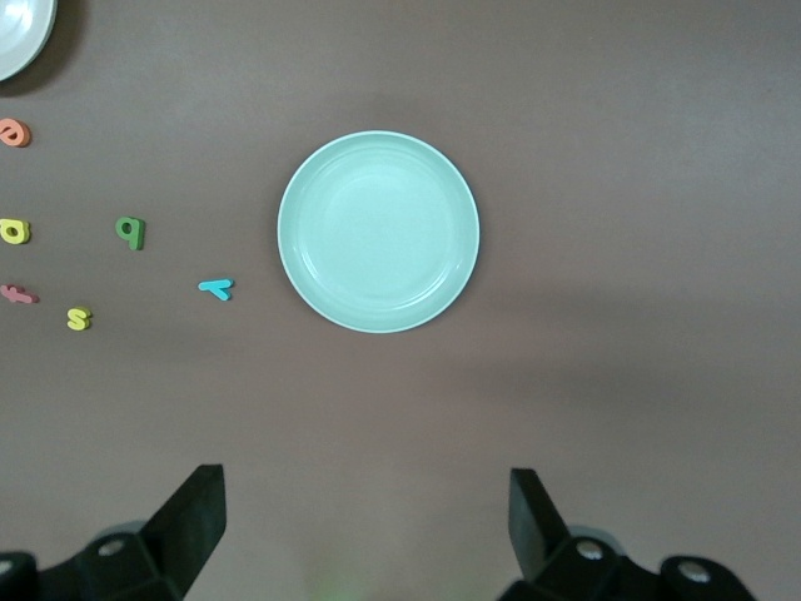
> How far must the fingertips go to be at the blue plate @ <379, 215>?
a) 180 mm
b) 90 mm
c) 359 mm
c) 359 mm
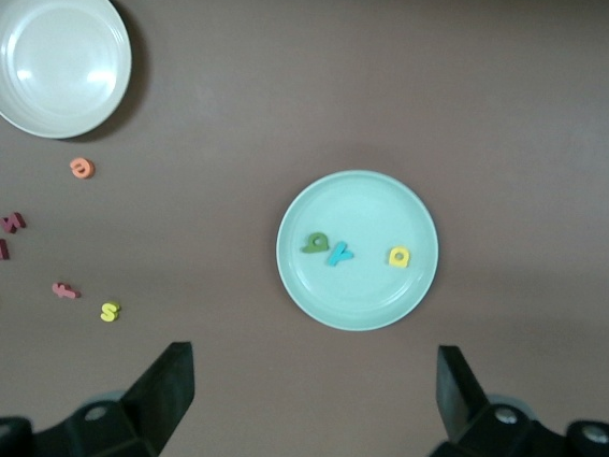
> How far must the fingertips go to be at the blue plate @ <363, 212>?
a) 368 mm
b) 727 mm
a) 368 mm
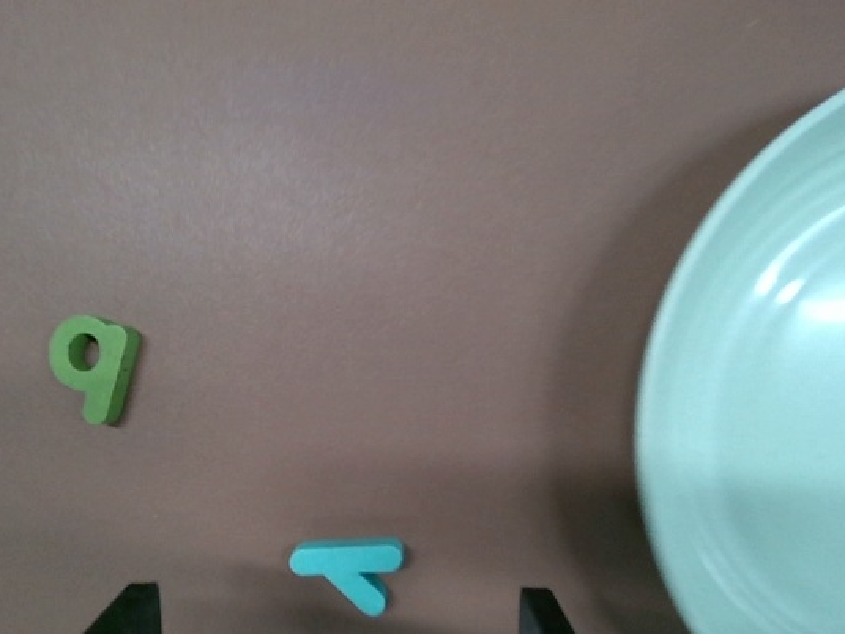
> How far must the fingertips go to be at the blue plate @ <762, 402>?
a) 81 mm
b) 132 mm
b) 132 mm
